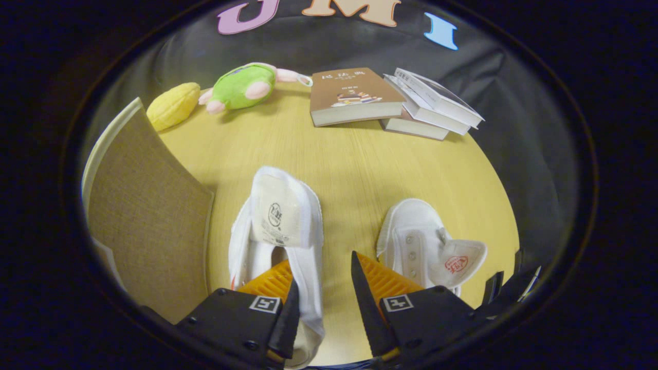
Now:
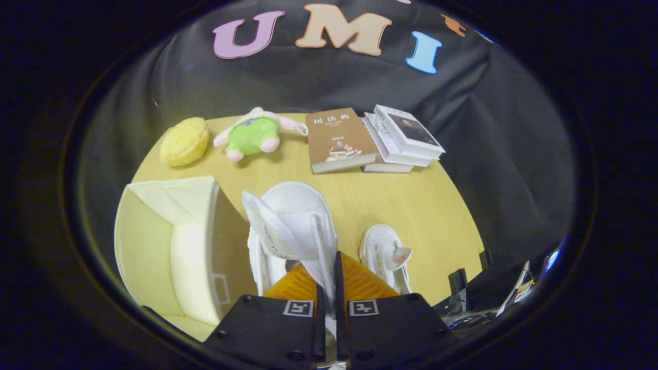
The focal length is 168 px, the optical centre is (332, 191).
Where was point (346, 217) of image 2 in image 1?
[359, 186]
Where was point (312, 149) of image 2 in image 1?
[315, 98]
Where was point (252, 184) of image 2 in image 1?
[232, 139]
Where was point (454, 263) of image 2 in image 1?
[493, 264]
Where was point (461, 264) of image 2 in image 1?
[500, 265]
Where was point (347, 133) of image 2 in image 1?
[362, 84]
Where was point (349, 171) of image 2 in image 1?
[364, 127]
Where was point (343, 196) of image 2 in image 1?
[355, 156]
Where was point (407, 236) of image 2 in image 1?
[448, 221]
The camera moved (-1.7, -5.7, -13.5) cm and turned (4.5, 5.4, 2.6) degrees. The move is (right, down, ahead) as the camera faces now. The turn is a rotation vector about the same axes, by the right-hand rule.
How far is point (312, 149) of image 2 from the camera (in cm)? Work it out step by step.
Same point in image 1: (315, 98)
Lens distortion: too large to triangulate
Depth ~ 42.1 cm
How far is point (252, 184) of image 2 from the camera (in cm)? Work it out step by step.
Same point in image 1: (232, 139)
Lens distortion: too large to triangulate
Depth ~ 37.1 cm
